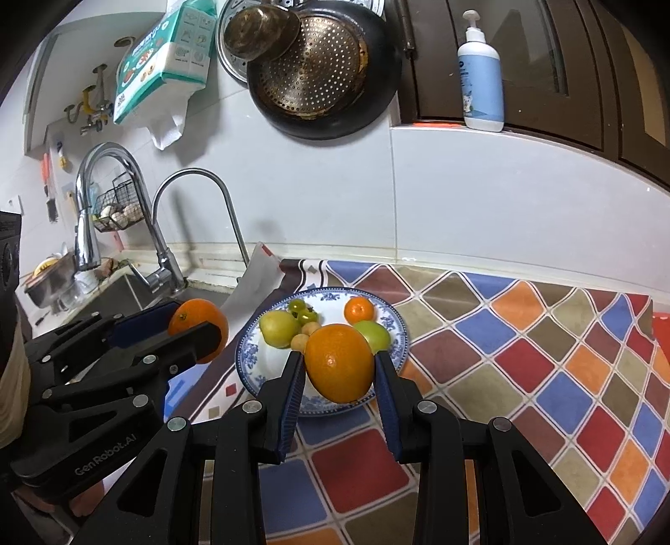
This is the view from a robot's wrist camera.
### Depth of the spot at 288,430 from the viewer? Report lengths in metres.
Close to 0.078 metres.

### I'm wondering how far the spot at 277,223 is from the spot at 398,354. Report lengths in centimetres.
Just about 30.8 centimetres.

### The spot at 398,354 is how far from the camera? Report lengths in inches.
Looks like 11.1 inches.

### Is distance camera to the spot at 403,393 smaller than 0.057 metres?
No.

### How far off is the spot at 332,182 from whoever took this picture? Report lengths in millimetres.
Depth: 368 millimetres.

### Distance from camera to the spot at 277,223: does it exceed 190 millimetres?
Yes.

